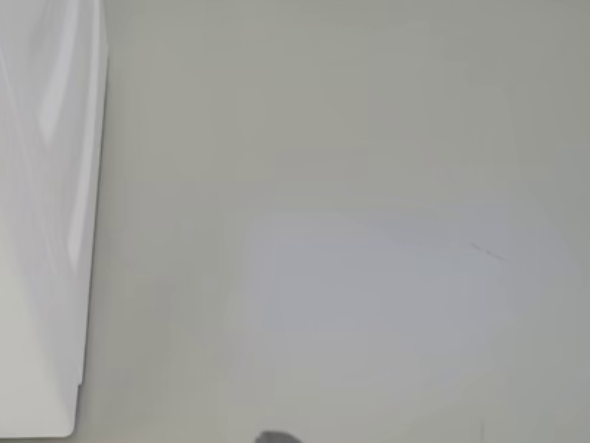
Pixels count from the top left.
how far behind the point at (88, 151), depth-wise, is the point at (489, 120)? Roughly is fine. Spell it out. -> six inches
In three-dimensional space, how far apart are the point at (333, 258) and the point at (225, 317)? Roughly is fine. Spell it out. -> three inches
Which is closer: the point at (225, 317), the point at (437, 211)? -> the point at (225, 317)
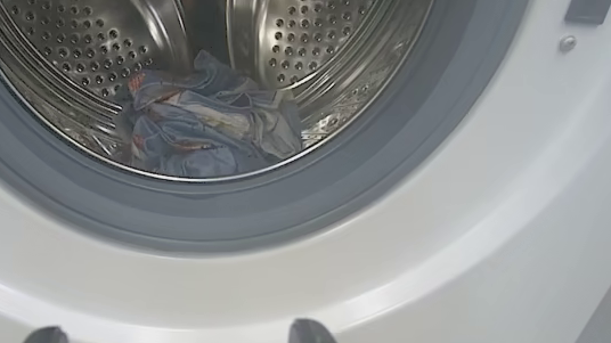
In three-dimensional space, how far apart are the point at (588, 230) and the point at (288, 250)? Roughly is fine. Spell it out. -> seven inches
Which is closer: the point at (588, 230), the point at (239, 124)? -> the point at (588, 230)
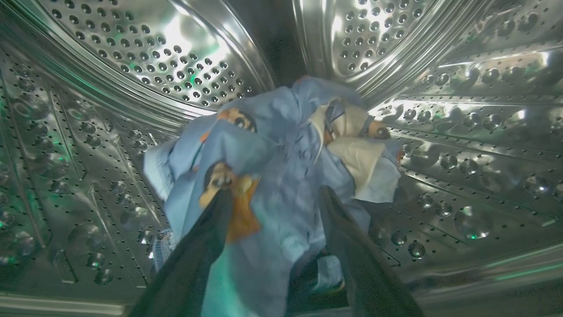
In three-dimensional space, how far apart are the point at (357, 186) and the point at (307, 168)? Roughly is fine. Spell it out. -> one inch
